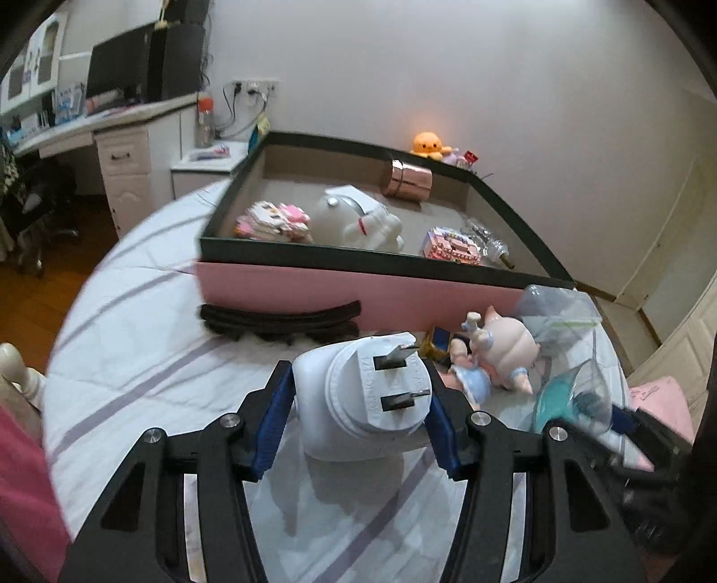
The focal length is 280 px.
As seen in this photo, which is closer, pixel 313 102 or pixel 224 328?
pixel 224 328

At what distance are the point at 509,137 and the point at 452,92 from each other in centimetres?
41.0

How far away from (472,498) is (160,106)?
4.010 ft

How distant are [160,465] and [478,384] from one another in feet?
0.48

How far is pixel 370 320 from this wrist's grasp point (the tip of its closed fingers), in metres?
0.04

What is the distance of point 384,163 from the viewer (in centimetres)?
31.9

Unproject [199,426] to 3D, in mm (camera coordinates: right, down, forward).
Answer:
(-73, 63, 106)

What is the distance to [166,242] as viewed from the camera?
188 mm

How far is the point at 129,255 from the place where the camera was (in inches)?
6.64

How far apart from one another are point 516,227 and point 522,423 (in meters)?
0.20

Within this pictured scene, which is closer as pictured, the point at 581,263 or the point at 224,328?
the point at 224,328

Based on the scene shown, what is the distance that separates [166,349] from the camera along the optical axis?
129 mm

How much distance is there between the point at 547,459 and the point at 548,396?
105mm

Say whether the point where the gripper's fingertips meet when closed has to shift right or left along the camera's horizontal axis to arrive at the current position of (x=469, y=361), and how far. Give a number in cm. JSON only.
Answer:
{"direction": "right", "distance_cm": 6.6}

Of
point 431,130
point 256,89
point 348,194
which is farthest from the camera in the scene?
point 431,130

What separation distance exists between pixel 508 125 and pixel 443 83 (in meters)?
0.43

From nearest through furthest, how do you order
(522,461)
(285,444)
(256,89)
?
(522,461) < (285,444) < (256,89)

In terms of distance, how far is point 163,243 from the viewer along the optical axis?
0.19m

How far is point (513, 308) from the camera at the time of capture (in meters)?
0.17

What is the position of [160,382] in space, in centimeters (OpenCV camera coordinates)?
(-10.0, 4.6, 11.4)

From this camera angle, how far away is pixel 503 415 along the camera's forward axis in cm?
14.7

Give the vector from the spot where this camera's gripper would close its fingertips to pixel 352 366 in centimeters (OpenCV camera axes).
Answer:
(0.1, -1.4, -5.0)

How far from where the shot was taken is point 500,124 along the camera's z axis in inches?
43.60

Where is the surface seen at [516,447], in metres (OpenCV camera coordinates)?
(0.049, 0.045, 0.062)

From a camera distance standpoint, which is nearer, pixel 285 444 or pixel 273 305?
pixel 285 444

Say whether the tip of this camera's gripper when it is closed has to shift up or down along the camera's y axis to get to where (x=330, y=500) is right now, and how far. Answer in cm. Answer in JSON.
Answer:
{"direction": "down", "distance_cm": 5.6}

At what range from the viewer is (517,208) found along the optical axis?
1452mm
